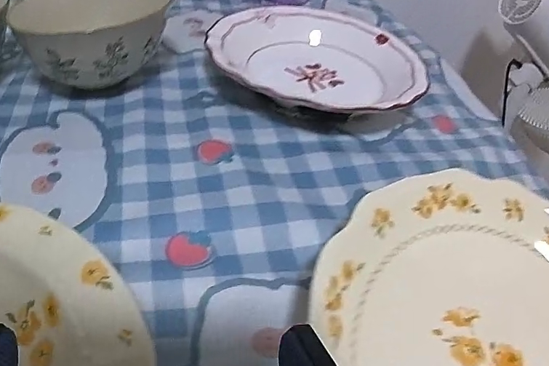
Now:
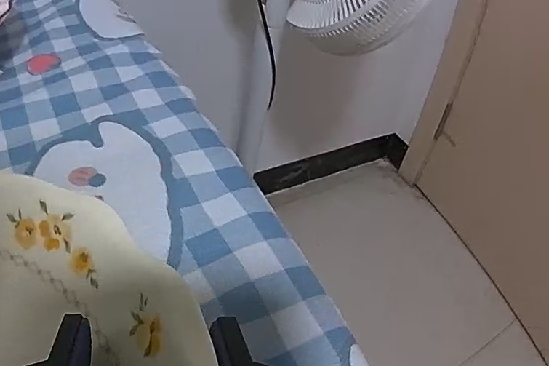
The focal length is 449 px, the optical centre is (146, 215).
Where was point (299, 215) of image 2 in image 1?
hidden
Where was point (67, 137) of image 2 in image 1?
hidden
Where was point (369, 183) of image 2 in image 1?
hidden
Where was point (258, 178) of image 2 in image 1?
hidden
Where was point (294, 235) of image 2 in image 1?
hidden
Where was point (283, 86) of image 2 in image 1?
hidden
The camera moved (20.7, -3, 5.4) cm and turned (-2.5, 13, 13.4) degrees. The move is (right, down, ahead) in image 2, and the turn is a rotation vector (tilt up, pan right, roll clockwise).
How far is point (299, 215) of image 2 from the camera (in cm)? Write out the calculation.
Same point in image 1: hidden, so can't triangulate
Depth by eye ≈ 110.9 cm
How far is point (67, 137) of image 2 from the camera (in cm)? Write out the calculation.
Same point in image 1: hidden, so can't triangulate
Depth by eye ≈ 22.1 cm
